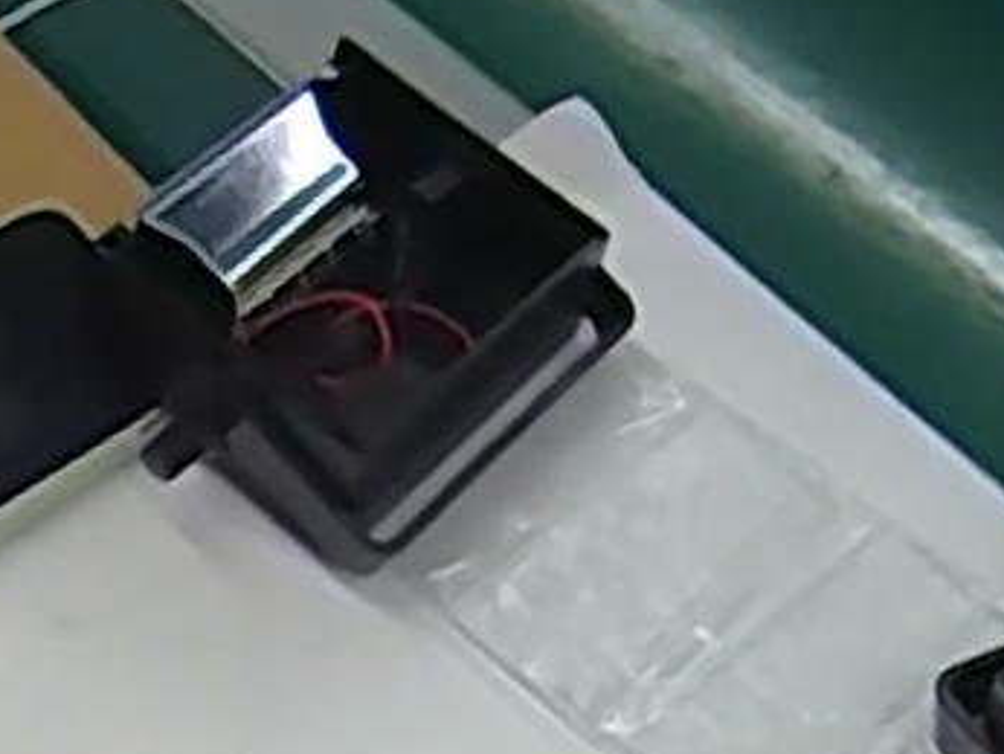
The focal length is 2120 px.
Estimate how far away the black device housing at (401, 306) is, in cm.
46.0
